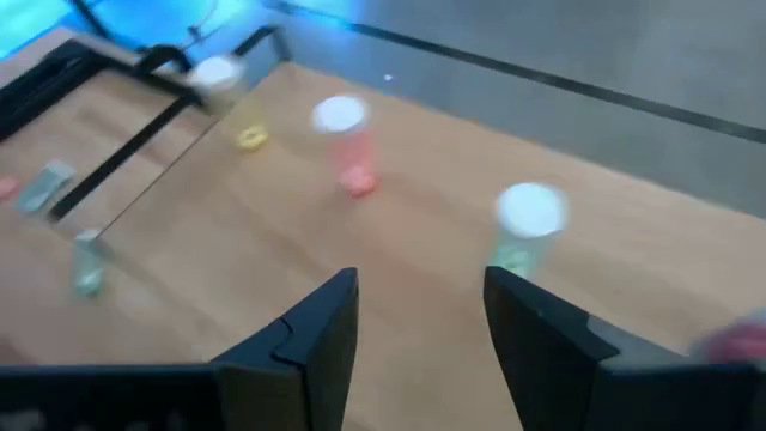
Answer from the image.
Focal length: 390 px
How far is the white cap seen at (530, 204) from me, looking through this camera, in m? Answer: ~0.161 m
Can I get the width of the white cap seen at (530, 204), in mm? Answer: ~28 mm
